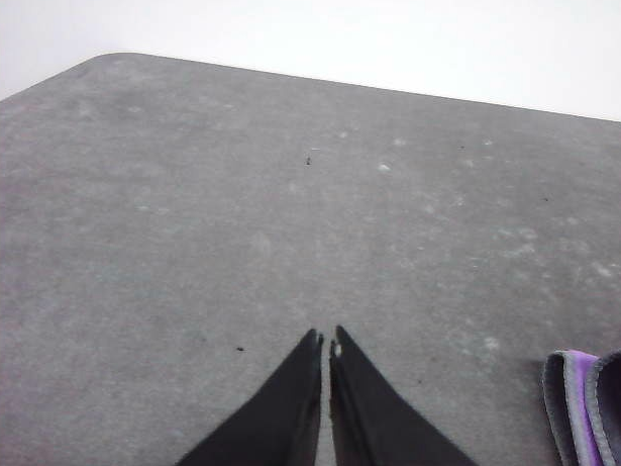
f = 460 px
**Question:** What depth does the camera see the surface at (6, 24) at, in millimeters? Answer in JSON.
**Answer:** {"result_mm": 711}

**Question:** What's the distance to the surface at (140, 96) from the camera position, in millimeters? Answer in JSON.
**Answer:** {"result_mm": 567}

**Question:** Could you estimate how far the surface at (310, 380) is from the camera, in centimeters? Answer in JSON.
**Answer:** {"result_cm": 9.5}

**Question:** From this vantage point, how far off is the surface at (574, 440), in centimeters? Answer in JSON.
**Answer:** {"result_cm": 21.3}

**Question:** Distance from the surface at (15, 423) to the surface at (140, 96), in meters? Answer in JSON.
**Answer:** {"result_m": 0.440}

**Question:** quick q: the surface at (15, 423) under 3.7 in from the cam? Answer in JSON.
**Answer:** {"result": false}

